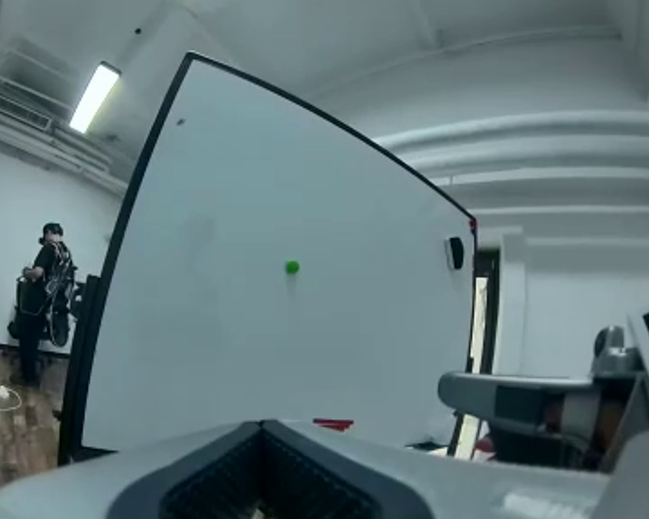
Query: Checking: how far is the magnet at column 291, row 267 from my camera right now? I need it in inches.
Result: 22.8 in
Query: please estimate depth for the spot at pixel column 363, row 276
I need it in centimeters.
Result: 69.5 cm
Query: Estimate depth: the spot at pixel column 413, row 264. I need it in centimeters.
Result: 81.5 cm
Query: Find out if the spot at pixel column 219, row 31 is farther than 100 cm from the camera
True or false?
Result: true
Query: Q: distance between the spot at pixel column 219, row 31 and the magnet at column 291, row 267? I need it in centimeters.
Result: 234.1 cm
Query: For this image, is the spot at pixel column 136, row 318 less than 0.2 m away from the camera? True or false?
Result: false
